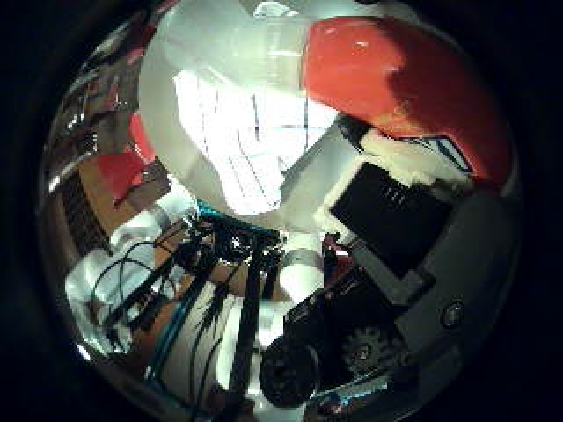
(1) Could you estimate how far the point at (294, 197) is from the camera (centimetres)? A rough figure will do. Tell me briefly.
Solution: The point at (294, 197) sits 29 cm from the camera.
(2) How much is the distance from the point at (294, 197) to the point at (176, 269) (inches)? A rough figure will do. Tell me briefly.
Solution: The distance separating the point at (294, 197) and the point at (176, 269) is roughly 21 in.
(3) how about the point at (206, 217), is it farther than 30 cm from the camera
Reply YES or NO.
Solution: YES
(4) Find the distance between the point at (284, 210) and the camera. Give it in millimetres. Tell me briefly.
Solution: The point at (284, 210) is at a depth of 310 mm.
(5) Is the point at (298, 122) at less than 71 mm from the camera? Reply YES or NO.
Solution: NO
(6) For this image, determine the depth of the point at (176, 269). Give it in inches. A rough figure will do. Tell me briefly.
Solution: Measured from the camera, the point at (176, 269) is 17 in away.
